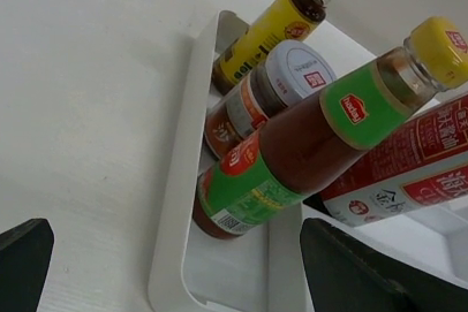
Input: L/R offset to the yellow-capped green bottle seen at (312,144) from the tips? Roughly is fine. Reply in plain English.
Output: Roughly 0.07 m right for the yellow-capped green bottle seen at (312,144).
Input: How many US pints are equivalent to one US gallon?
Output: Eight US pints
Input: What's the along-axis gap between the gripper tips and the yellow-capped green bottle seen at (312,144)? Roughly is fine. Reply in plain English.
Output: About 0.09 m.
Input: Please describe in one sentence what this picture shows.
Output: The picture shows several bottles and a jar of what appear to be condiments in a white container on a pale surface, with the black fingers of a gripper visible at the lower edge.
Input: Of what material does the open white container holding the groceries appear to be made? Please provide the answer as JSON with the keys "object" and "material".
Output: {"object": "white container", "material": "plastic"}
